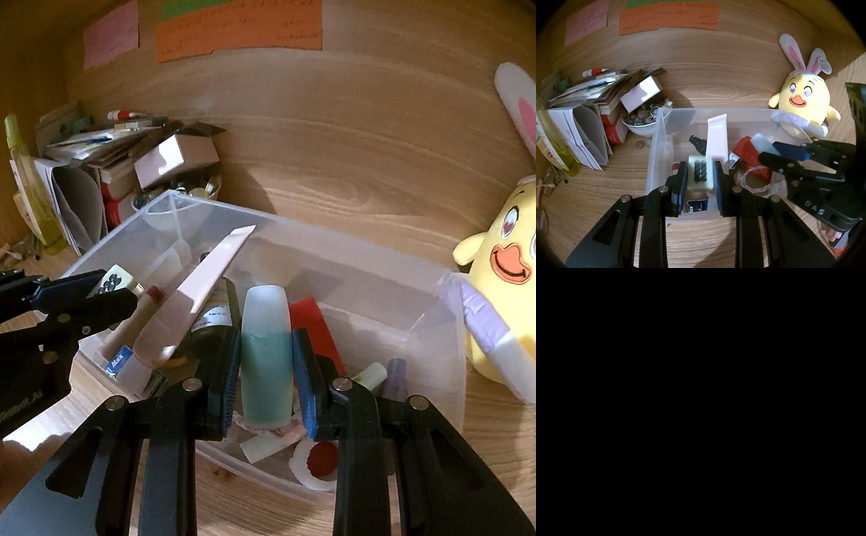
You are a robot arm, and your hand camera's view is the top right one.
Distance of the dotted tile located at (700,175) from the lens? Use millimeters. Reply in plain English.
The estimated depth of the dotted tile located at (700,175) from the camera is 113 mm.
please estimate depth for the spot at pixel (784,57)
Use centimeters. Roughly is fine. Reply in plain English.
The spot at pixel (784,57) lies at roughly 25 cm from the camera.
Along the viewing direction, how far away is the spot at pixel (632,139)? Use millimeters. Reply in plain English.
The camera is separated from the spot at pixel (632,139) by 246 mm.
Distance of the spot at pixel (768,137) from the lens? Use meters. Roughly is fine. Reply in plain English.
The depth of the spot at pixel (768,137) is 0.27 m.
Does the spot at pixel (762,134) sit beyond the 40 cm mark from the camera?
no
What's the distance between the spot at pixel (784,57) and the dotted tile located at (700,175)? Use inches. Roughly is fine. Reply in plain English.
A straight line from the spot at pixel (784,57) to the dotted tile located at (700,175) would be 14 in long.
